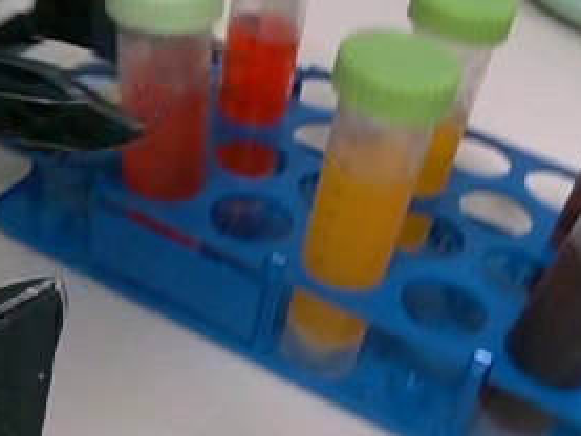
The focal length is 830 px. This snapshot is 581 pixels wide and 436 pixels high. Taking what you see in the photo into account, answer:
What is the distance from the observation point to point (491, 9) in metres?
0.27

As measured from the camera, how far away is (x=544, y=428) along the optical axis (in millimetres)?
257

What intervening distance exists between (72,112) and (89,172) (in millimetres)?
44

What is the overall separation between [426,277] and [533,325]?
0.04 m

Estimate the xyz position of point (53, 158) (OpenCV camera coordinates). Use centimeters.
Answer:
(-8.3, -2.1, 29.0)

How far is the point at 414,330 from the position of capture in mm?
253

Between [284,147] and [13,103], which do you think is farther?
[284,147]

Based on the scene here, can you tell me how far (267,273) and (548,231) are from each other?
0.11 metres

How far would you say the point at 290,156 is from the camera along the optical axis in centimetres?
31.6

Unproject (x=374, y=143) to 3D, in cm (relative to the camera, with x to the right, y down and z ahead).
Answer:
(2.3, -2.1, 23.0)

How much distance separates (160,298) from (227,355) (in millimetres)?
33

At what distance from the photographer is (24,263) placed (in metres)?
0.31

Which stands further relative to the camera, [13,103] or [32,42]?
[32,42]

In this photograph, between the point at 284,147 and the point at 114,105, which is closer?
the point at 114,105

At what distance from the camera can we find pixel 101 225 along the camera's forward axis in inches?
11.54

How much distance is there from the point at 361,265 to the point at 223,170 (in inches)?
2.84

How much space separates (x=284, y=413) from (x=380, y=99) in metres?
0.12

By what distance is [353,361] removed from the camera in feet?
0.91

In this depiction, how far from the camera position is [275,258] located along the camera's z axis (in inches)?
10.52

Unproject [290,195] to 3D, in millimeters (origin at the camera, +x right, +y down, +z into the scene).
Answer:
(0, -8, 296)

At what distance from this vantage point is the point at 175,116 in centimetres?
26.2
